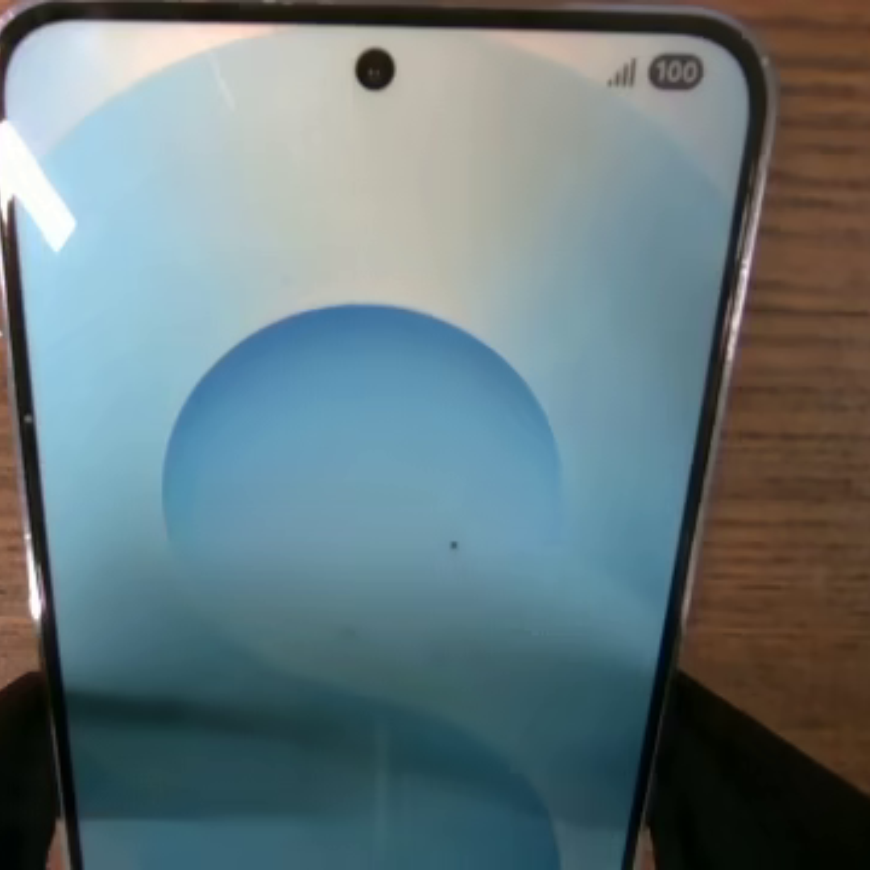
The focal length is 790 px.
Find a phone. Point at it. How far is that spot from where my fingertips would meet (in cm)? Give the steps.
Where the fingertips would meet: pixel (348, 714), depth ≈ 9.5 cm
Phone: pixel (373, 221), depth ≈ 6.8 cm
Ahead = object depth - fingertip depth = 6.8 - 9.5 = -2.7 cm
Right of the fingertips ≈ 0.2 cm
Down from the fingertips ≈ -5.2 cm
Total distance = sqrt(ahead^2 + right^2 + down^2) = sqrt((-2.7)^2 + 0.2^2 + (-5.2)^2) = 5.9 cm
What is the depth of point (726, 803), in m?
0.07
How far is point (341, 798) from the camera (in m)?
0.09
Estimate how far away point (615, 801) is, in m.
0.09
